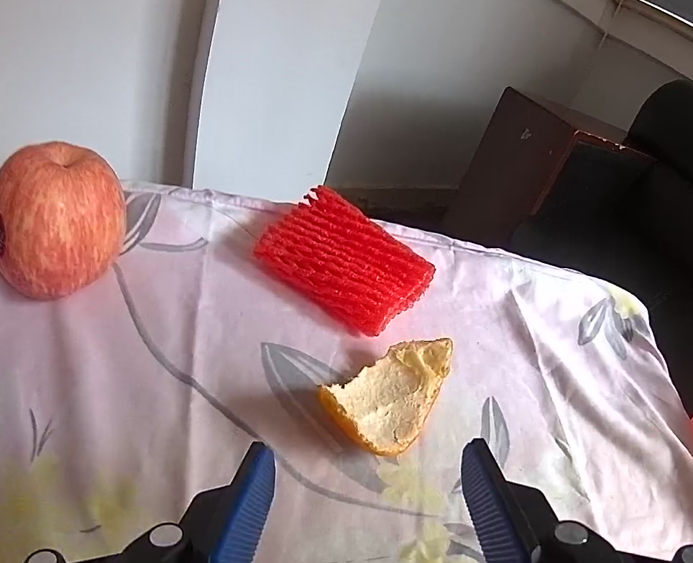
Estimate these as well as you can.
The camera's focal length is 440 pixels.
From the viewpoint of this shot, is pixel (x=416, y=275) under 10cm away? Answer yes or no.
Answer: no
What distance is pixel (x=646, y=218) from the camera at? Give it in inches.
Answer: 36.6in from the camera.
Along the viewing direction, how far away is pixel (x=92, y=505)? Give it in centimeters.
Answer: Roughly 13.4cm from the viewpoint.
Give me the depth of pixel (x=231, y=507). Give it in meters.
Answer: Maybe 0.085m.
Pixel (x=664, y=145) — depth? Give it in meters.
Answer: I'd estimate 0.925m.
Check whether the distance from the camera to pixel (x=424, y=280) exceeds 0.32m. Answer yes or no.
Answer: no
